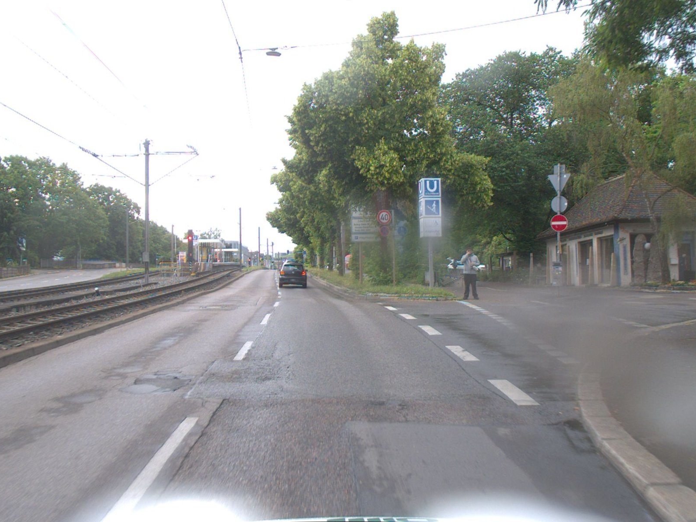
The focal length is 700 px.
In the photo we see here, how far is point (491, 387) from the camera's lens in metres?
8.38

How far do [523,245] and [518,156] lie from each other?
29.6 feet

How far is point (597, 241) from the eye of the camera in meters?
36.8

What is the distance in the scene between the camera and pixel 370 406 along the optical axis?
7.28m

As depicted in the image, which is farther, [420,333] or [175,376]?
[420,333]

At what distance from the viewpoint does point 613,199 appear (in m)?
37.2

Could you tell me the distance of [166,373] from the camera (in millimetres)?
9224

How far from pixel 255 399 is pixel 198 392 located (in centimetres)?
67

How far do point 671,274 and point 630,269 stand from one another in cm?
212

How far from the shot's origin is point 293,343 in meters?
12.0

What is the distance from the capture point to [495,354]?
431 inches

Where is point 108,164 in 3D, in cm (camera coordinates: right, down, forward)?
(-1362, -525, 3997)

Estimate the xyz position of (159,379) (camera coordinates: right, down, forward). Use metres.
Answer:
(-2.30, 1.38, 8.57)

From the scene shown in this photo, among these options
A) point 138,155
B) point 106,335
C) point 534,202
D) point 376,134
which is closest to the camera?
point 106,335

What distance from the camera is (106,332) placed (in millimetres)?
13713

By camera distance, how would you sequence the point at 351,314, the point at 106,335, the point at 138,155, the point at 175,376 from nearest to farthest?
the point at 175,376 → the point at 106,335 → the point at 351,314 → the point at 138,155

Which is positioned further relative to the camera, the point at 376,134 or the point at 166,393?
the point at 376,134

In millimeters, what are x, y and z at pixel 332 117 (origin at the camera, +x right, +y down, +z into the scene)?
(-691, -5987, 30674)

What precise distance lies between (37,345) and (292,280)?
30063 mm

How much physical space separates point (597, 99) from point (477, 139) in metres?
15.6

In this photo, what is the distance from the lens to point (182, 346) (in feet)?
38.4

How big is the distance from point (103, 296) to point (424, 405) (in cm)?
2182

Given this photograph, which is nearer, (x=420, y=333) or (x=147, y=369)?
(x=147, y=369)
